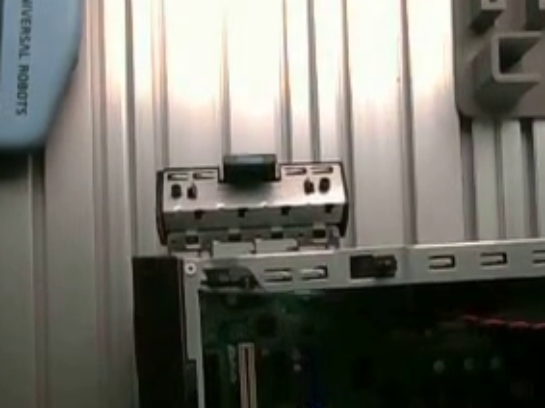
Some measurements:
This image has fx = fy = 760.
Question: If I'm looking through this camera, how far away is point [66, 83]? In mm, please. Answer in a sentence.
Answer: Point [66, 83] sits about 471 millimetres away.

Question: How far is point [247, 343] from me, looking through this camera? In mm, please. Tell me briefly.
Answer: 459 millimetres.

Question: Tell me the distance from the camera to point [434, 122]. In mm, please. Answer in a sentence.
Answer: Point [434, 122] sits about 505 millimetres away.

